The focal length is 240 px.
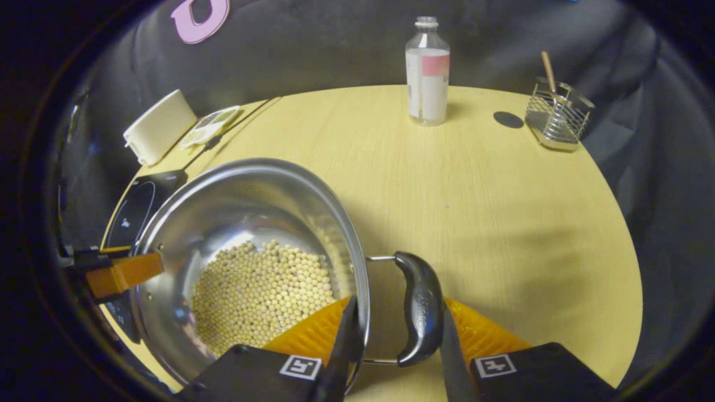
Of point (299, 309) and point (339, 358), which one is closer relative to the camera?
point (339, 358)

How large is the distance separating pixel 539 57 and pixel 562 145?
0.828 ft

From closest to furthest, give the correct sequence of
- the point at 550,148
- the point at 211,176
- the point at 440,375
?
the point at 440,375 → the point at 211,176 → the point at 550,148

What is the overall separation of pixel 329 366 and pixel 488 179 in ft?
0.881

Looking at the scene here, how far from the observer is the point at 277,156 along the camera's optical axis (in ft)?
1.142

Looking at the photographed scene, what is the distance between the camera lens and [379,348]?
15.8cm

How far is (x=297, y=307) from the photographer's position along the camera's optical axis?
0.601ft

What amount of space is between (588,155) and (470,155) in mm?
243

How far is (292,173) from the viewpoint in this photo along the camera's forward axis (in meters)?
0.182

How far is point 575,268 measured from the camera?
0.491 feet

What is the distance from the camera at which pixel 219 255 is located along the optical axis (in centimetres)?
23.3

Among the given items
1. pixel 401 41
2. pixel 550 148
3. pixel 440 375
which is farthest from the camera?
pixel 401 41

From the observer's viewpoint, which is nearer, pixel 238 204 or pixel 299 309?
pixel 299 309

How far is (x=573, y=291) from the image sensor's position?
0.444 ft

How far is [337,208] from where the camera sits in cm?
15.3

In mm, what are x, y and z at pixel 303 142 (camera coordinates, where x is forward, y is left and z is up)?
(358, 91, 108)

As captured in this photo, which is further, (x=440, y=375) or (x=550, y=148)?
(x=550, y=148)

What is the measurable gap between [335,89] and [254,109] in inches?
8.44

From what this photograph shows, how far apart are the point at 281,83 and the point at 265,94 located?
6.5cm

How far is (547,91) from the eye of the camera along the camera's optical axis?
22.0cm

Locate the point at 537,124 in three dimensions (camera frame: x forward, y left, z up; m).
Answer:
(0.262, -0.277, 0.144)

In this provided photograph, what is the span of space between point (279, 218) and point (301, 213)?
1.48 inches

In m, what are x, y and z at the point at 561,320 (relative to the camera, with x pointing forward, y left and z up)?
(0.123, -0.188, -0.131)
